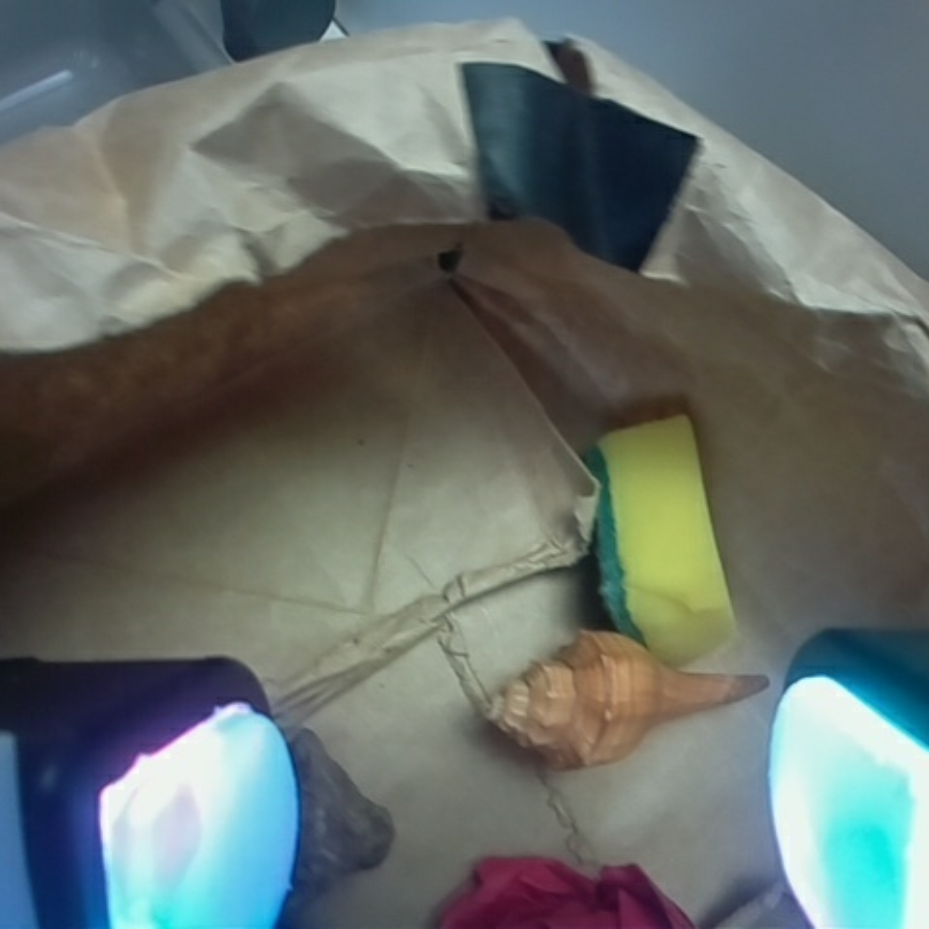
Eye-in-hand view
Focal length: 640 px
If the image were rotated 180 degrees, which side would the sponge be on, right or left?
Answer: left
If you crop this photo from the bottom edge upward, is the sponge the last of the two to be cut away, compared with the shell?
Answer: yes
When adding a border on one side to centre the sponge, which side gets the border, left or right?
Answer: right
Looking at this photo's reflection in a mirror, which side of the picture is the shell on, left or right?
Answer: left
